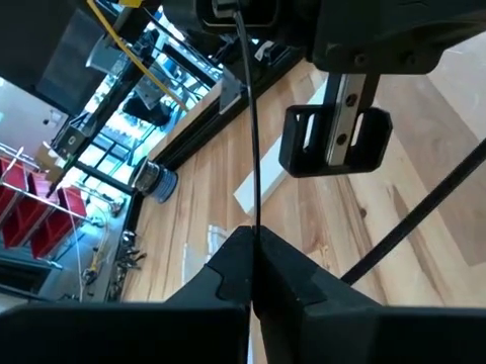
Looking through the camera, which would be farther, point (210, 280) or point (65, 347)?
point (210, 280)

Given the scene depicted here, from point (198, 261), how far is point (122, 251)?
11.27 inches

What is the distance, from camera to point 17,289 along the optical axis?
337.2cm

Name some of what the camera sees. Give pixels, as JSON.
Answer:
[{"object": "ziptie", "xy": [255, 162]}]

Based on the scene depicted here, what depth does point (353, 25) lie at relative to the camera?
0.497 ft

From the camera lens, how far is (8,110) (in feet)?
9.94

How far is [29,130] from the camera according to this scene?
10.368 ft

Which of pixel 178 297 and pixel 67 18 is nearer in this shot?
pixel 178 297

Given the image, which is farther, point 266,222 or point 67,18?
point 67,18

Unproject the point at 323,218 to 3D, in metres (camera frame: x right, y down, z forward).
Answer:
(0.076, 0.035, 0.315)

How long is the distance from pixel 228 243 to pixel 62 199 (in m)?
4.12

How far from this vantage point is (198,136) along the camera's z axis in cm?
61.8

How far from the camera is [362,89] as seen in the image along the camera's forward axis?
0.17 m

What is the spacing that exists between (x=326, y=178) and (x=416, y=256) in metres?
0.12

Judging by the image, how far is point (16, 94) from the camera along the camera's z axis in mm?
3046

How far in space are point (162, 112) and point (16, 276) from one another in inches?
94.06

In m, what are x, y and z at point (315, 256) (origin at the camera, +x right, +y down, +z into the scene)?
(0.065, 0.067, 0.300)

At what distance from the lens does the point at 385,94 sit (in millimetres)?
338
